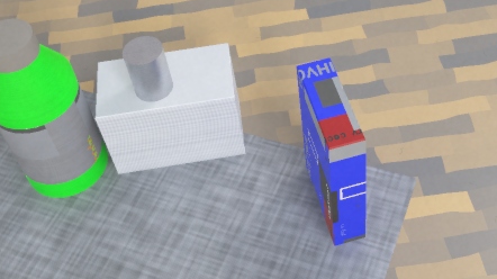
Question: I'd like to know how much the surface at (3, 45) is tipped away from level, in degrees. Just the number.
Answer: 0

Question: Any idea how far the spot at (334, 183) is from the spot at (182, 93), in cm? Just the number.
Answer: 12

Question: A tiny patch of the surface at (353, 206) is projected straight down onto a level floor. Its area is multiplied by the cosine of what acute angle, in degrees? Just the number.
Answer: 90

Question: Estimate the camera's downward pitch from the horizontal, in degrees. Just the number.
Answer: 52

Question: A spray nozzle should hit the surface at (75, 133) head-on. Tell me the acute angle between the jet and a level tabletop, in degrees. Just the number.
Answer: 0

